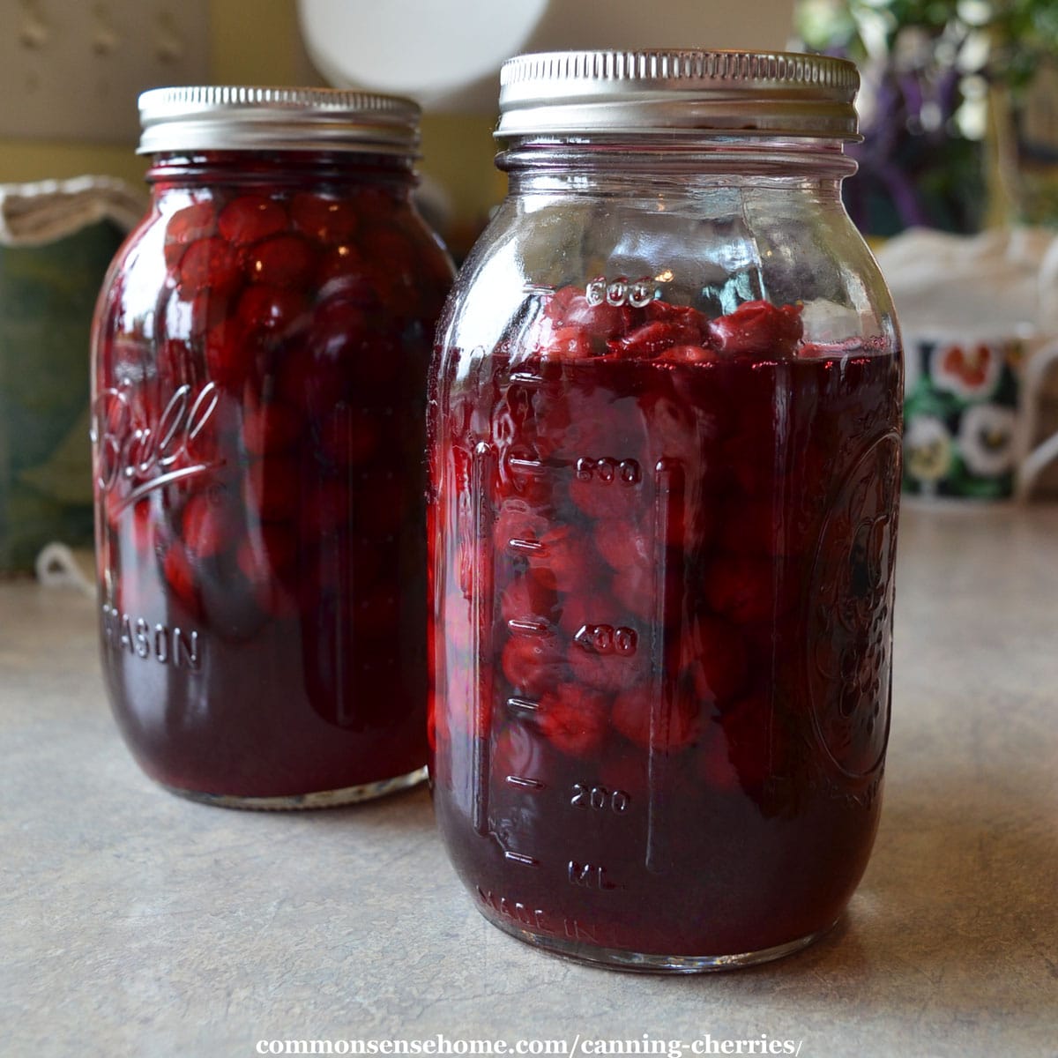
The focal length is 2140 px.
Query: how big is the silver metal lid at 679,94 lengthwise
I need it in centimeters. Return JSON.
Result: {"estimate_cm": 6.8}
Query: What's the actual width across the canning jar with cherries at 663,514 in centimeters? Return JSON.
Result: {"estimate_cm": 9.3}
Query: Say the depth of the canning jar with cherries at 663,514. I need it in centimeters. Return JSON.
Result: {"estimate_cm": 42.0}
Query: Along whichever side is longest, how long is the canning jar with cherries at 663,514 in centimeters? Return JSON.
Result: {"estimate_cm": 18.4}
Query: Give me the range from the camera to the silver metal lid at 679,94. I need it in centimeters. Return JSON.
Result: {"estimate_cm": 40.8}
